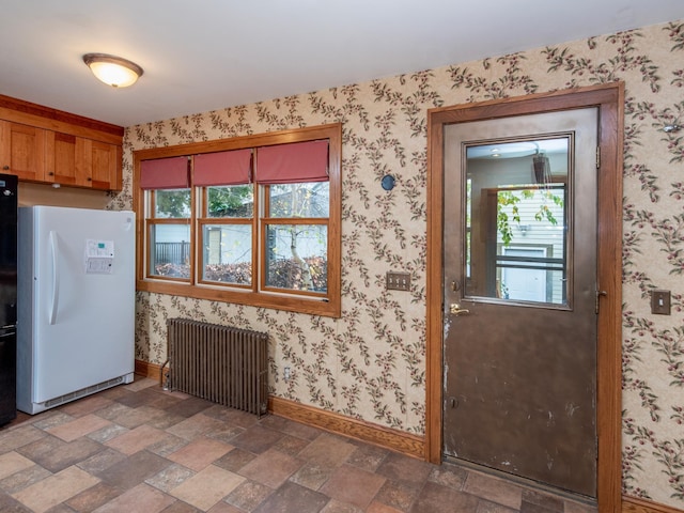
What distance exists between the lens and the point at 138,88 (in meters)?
2.86

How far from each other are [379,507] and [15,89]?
3846mm

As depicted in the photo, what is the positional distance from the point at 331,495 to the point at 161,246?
292cm

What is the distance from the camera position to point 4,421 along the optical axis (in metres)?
2.83

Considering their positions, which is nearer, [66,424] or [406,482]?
[406,482]

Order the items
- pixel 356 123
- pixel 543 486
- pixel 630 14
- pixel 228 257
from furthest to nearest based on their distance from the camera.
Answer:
pixel 228 257 > pixel 356 123 > pixel 543 486 > pixel 630 14

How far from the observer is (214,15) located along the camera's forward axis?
74.7 inches

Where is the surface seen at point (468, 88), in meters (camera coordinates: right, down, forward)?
(0.78, -1.04, 2.36)

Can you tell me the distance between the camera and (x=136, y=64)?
2.45 metres

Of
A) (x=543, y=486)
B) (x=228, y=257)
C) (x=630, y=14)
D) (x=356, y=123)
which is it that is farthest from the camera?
(x=228, y=257)

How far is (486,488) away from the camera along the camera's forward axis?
2230mm

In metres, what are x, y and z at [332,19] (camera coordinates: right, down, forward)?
(-0.05, -1.19, 1.92)

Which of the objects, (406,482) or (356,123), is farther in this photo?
(356,123)

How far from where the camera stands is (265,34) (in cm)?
208

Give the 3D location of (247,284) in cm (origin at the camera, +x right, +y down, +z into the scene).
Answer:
(-84, 25, 338)

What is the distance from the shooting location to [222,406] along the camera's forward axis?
3.25m

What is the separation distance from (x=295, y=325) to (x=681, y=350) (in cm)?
235

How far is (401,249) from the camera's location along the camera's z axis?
259cm

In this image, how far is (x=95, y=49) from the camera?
226 cm

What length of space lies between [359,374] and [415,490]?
80cm

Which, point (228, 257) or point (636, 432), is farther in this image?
point (228, 257)

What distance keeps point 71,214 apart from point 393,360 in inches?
113

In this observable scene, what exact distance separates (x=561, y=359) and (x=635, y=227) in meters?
0.81
